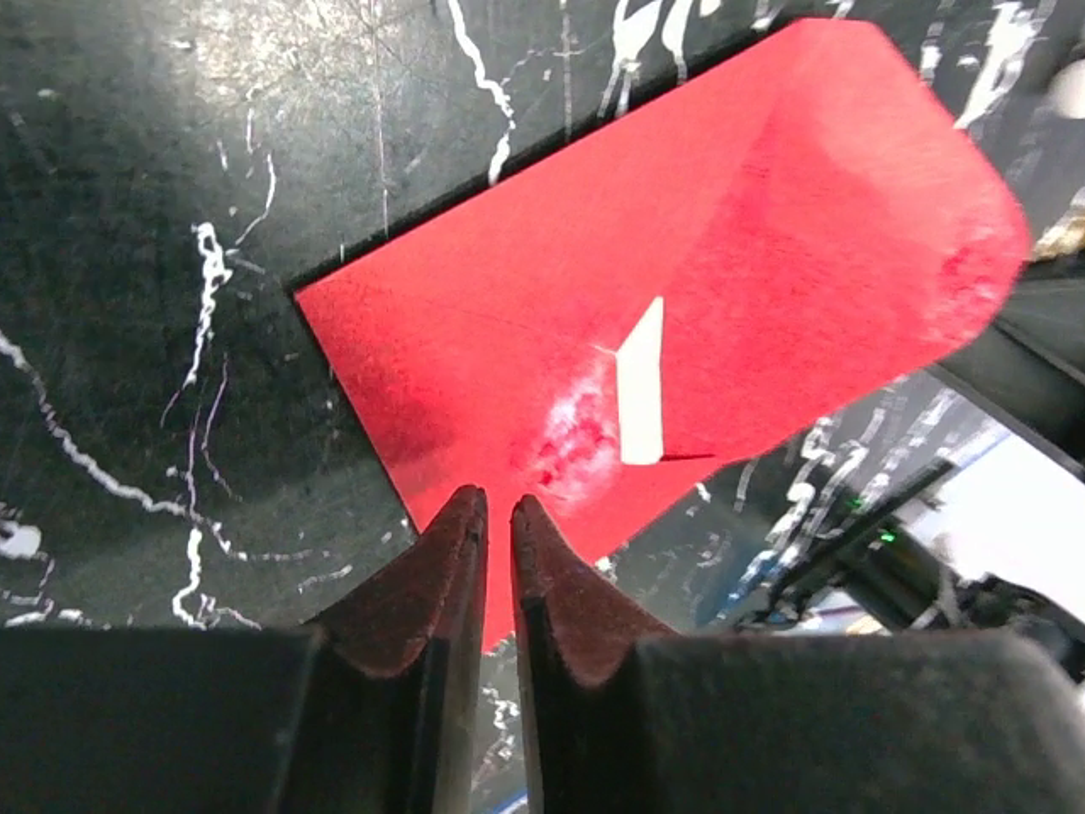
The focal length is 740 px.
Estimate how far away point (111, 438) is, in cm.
11.4
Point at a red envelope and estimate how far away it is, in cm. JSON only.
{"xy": [782, 216], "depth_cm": 17.5}
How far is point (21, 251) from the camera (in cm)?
9.0
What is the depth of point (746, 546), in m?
0.366
